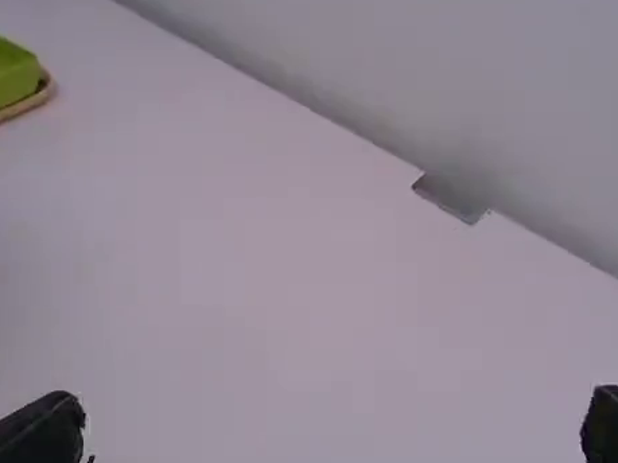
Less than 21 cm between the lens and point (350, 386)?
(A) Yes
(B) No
B
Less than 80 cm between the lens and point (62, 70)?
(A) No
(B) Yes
B
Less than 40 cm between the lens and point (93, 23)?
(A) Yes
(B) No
B
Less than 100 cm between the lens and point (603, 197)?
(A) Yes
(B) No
A
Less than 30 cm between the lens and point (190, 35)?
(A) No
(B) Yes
A
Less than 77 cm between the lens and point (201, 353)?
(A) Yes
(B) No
A
